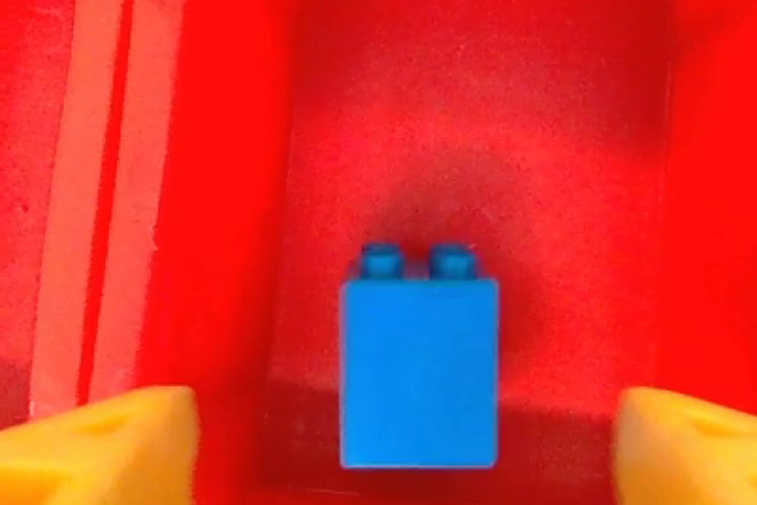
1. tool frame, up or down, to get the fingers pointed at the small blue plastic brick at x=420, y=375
Down.
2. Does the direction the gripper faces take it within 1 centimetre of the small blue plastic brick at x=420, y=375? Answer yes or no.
No.
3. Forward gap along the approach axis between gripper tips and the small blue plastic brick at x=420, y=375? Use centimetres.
4 centimetres.
